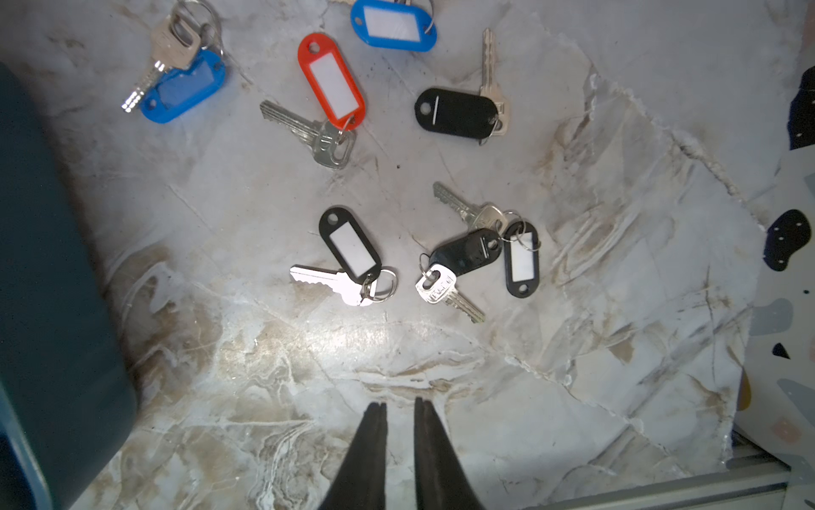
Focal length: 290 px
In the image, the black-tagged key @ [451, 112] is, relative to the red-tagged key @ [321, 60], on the right.
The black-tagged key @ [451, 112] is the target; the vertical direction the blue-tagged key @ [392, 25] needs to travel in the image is down.
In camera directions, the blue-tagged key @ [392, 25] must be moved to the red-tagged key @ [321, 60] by 3.8 centimeters to the left, 1.2 centimeters down and 0.7 centimeters forward.
